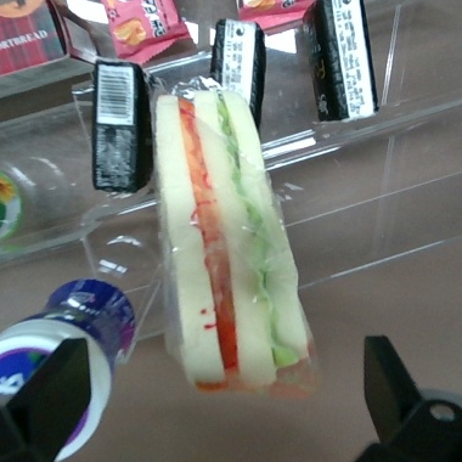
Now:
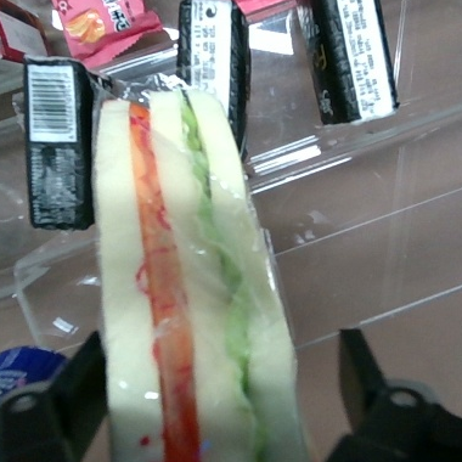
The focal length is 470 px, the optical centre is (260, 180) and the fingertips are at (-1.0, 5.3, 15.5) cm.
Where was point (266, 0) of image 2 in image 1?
[277, 17]
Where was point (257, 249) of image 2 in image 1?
[272, 205]
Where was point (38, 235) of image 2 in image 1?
[84, 198]
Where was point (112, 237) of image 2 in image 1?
[172, 191]
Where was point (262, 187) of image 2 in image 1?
[271, 166]
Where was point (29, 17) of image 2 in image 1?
[80, 20]
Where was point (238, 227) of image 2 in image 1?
[259, 190]
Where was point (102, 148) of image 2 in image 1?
[160, 130]
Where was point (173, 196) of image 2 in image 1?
[213, 165]
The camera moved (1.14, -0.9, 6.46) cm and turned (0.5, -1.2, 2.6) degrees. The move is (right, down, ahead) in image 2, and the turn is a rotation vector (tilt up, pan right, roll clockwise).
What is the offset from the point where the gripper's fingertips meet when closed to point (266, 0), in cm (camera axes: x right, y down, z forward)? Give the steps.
Same point in image 1: (277, 17)
Lens distortion: small
Corrected for the turn = (277, 17) rotated by (-0.5, 1.2, -2.6) degrees = (279, 21)
Parallax in y = 21 - 0 = 21 px
Pixels from centre = 21 - 180 = -159 px
Depth = (focal length · move down - pixels from centre · move ahead) / parallax = (470 · (-0.9) - (-159) · 6.46) / 21 = (-423 - (-1027.14)) / 21 = 604.14 / 21 = 28.8 cm
Right of the camera = (x - centre x) · depth / focal length = (266 - 260) · 28.8 / 470 = 0.4 cm
Down from the camera = (y - centre y) · depth / focal length = (0 - 180) · 28.8 / 470 = -11.0 cm
Offset = (right, down, depth) - fingertips = (0.4, -11.0, 28.8) - (-1.0, 5.3, 15.5) = (1.4, -16.3, 13.3) cm
Between the fingers? no
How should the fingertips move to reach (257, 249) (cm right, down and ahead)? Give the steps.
Same point in image 1: (272, 205)
Lens distortion: small
Corrected for the turn = (272, 205) rotated by (-0.5, 1.2, -2.6) degrees = (283, 208)
Parallax in y = 208 - 249 = -41 px
Pixels from centre = 208 - 180 = 28 px
Depth = (focal length · move down - pixels from centre · move ahead) / parallax = (470 · (-0.9) - 28 · 6.46) / (-41) = (-423 - 180.88) / (-41) = -603.88 / (-41) = 14.7 cm
Right of the camera = (x - centre x) · depth / focal length = (257 - 260) · 14.7 / 470 = -0.1 cm
Down from the camera = (y - centre y) · depth / focal length = (249 - 180) · 14.7 / 470 = 2.2 cm
Offset = (right, down, depth) - fingertips = (-0.1, 2.2, 14.7) - (-1.0, 5.3, 15.5) = (0.9, -3.1, -0.8) cm
Between the fingers? no
